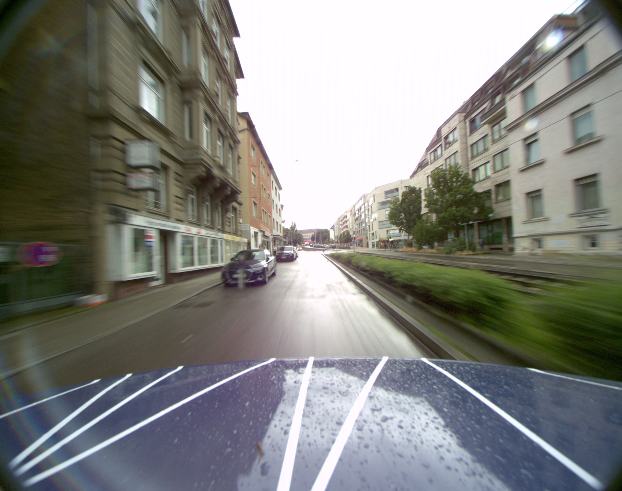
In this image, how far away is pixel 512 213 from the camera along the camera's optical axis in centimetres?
2142

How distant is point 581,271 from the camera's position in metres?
11.9

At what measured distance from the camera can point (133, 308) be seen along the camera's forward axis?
608cm

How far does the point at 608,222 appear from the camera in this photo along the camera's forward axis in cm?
1257

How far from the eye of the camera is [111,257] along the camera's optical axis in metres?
6.28

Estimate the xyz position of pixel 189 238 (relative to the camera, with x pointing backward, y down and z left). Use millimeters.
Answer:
(-9787, -427, 5490)

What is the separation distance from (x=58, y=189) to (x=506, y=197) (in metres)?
31.9

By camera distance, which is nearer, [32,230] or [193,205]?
[32,230]

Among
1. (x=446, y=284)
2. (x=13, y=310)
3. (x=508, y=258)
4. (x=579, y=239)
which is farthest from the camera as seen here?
(x=508, y=258)

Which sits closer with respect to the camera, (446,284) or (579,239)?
(446,284)

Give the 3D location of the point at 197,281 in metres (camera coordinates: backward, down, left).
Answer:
(-10.27, 1.59, 5.41)

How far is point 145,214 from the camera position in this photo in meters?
7.65

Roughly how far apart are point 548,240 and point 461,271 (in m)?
9.08

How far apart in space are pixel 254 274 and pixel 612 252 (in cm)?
1980

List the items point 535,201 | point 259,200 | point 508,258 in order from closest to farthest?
1. point 535,201
2. point 508,258
3. point 259,200

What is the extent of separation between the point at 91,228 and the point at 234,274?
166 inches

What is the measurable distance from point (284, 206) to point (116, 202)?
58.5 meters

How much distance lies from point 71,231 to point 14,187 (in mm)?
2122

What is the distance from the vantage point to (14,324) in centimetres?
505

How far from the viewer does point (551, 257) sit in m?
15.5

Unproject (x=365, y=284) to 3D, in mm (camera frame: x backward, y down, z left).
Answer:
(-8636, 1432, -2102)

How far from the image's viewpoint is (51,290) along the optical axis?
226 inches
